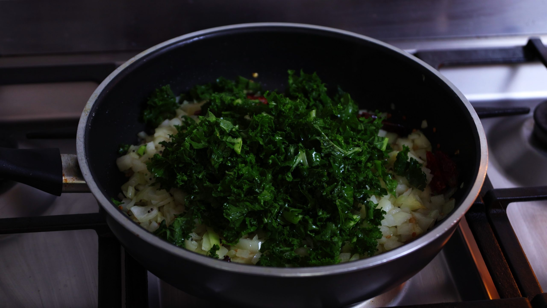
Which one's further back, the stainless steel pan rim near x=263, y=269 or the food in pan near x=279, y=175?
The food in pan
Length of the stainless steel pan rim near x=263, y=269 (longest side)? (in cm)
~23.1 centimetres
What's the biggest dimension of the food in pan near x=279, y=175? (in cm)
~23.9 centimetres
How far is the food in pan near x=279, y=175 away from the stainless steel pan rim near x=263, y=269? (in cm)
~8.4 centimetres
